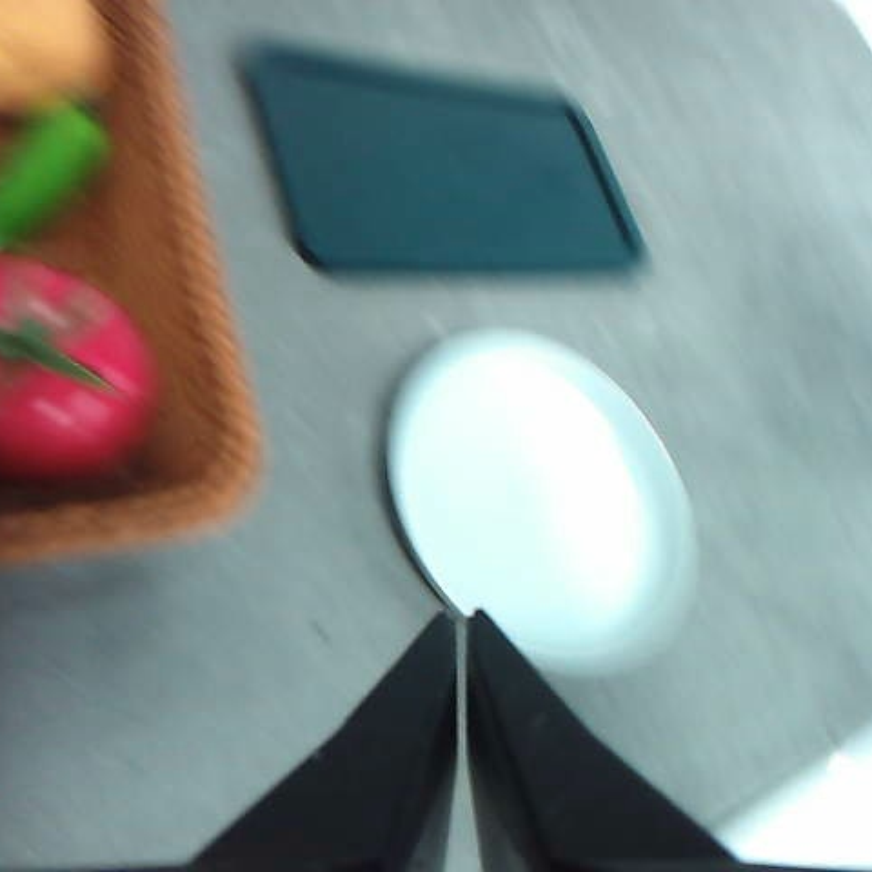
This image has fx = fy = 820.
To grab the tomato at x=6, y=416, should the gripper head left or right in the camera's view?
a. right
b. left
b.
Pushing a blind up over this picture from the bottom, which disappears first: the green pepper at x=59, y=149 or the tomato at x=6, y=416?
a. the green pepper
b. the tomato
b.
Would tapping the green pepper at x=59, y=149 from the right move it closer to the middle of the image?
a. no
b. yes
a.
To line up the gripper with the green pepper at x=59, y=149, which way, right or left, should the green pepper at x=59, y=149 be moved in the camera's view?
a. right
b. left
a.
